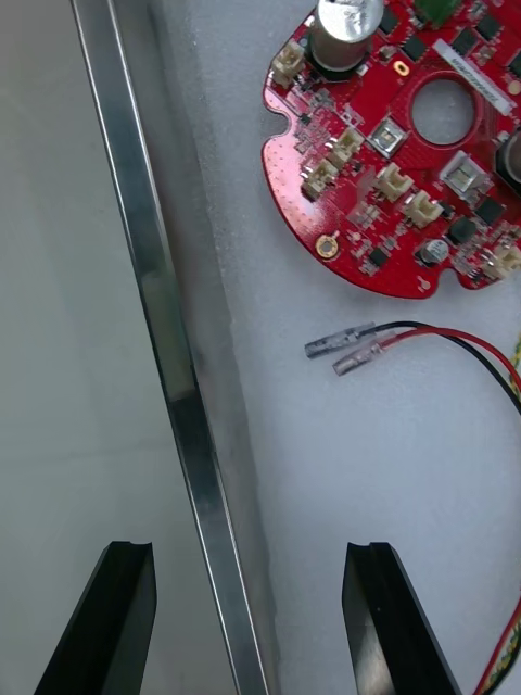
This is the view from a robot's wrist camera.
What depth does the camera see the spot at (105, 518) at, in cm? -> 18 centimetres
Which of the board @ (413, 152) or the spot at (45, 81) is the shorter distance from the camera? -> the board @ (413, 152)
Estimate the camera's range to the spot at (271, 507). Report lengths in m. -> 0.16 metres
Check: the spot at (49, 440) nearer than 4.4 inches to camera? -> no
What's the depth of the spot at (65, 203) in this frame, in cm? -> 15 centimetres
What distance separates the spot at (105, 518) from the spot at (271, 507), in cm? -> 7 centimetres
